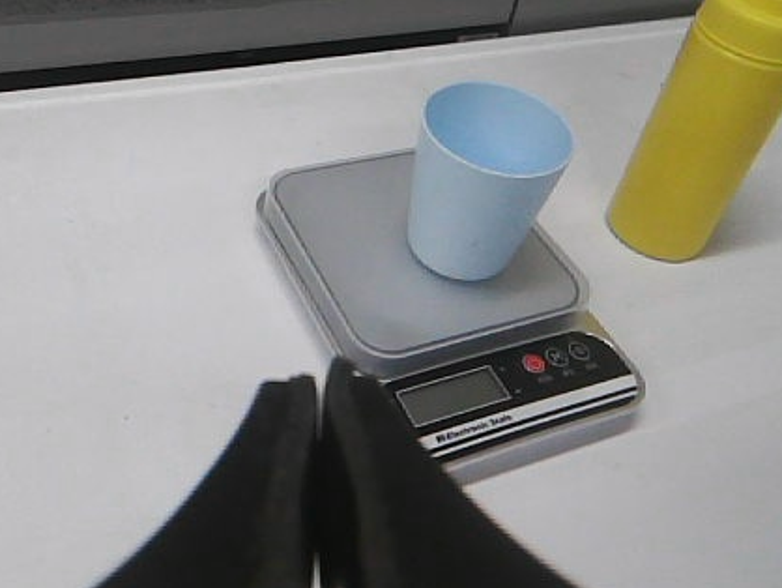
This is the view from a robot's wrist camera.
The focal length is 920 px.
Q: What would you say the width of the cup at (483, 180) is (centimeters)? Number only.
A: 6.6
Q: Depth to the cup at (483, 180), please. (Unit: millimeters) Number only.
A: 420
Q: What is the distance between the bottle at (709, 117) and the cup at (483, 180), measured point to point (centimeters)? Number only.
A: 16.7
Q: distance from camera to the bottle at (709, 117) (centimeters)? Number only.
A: 50.5
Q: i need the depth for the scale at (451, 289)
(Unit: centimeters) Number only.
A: 47.7
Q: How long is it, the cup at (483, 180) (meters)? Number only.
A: 0.102
